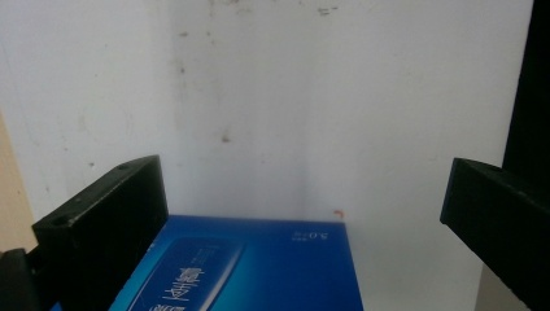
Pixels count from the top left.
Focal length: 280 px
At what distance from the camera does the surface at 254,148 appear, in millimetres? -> 277 mm.
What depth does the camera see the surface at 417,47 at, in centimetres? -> The depth is 23.7 cm.
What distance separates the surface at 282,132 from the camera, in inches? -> 10.6 in from the camera.
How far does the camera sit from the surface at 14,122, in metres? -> Approximately 0.300 m.
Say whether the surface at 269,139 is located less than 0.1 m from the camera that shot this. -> no
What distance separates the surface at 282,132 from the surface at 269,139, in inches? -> Around 0.6 in.
